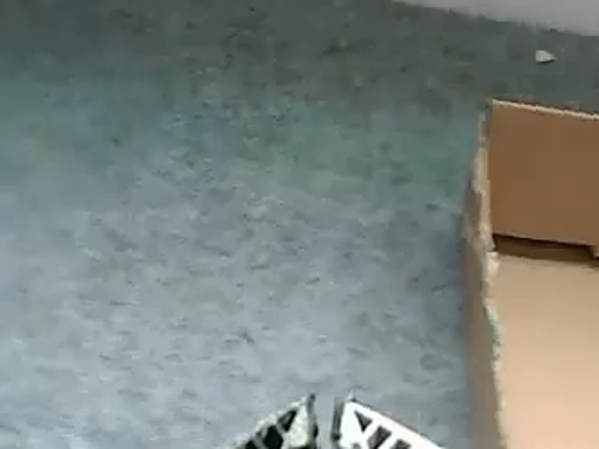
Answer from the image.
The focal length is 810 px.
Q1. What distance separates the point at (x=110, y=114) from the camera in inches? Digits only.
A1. 14.3

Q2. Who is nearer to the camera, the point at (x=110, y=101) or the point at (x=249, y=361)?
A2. point at (x=249, y=361)

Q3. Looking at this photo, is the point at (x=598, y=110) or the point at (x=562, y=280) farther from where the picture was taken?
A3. point at (x=598, y=110)

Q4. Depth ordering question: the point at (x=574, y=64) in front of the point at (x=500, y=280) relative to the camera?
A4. No

